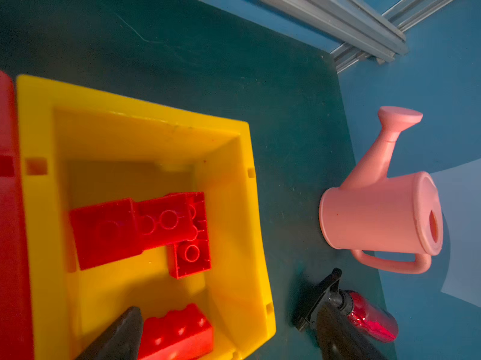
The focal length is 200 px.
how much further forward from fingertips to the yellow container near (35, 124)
2.3 centimeters.
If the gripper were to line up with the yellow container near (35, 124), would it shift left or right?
Left.
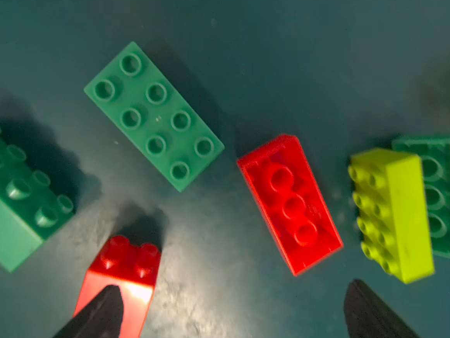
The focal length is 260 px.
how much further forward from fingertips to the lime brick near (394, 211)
4.2 centimeters.
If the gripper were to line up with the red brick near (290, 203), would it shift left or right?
Right.
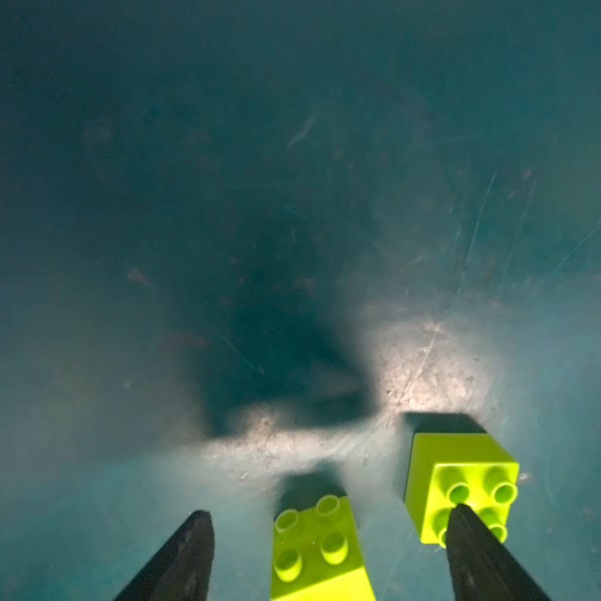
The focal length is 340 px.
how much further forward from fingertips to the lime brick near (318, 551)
0.9 centimeters.
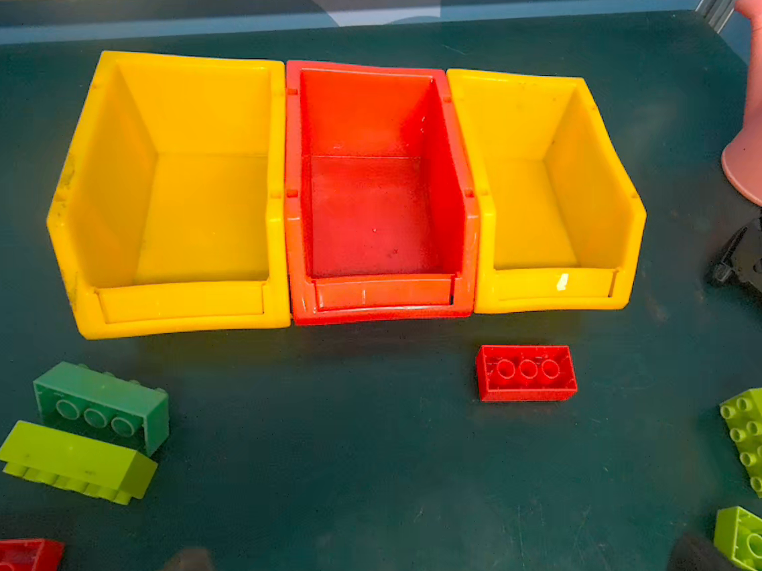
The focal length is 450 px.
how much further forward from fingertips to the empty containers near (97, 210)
20.1 centimeters.
